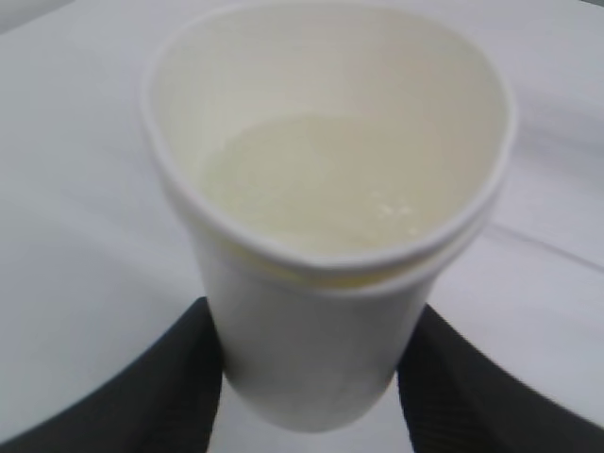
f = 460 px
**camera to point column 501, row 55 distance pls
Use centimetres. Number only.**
43

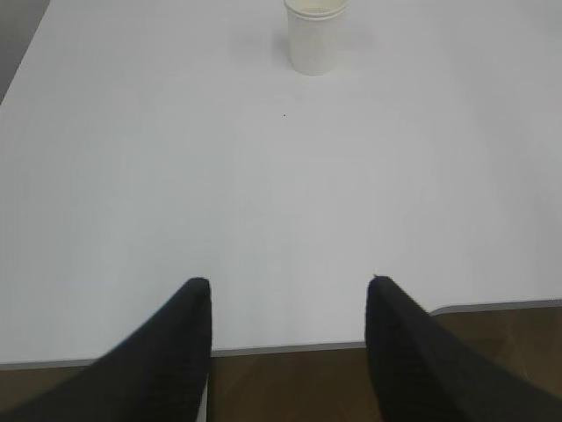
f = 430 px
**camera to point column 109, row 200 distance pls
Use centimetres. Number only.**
42

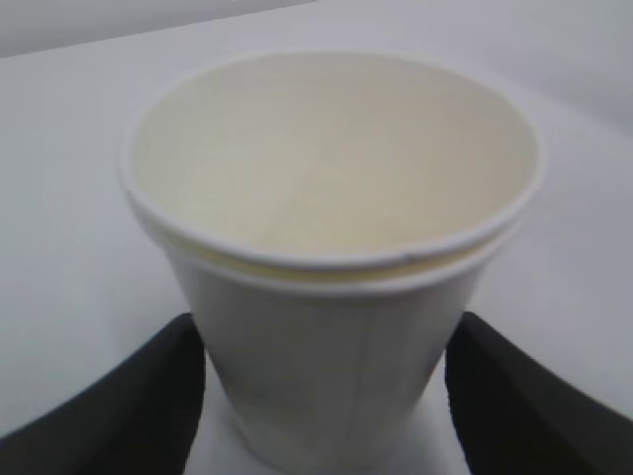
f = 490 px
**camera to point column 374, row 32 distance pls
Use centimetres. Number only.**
37

